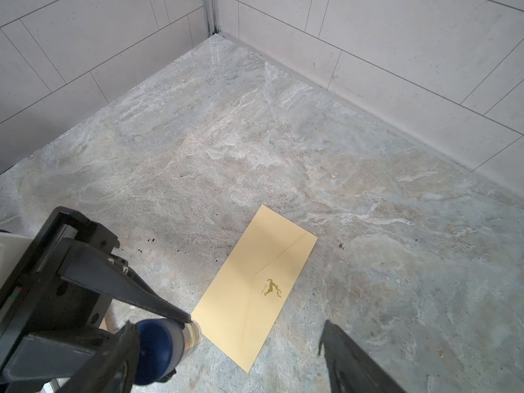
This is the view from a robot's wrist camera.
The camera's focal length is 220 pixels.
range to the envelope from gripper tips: 10.4 inches.
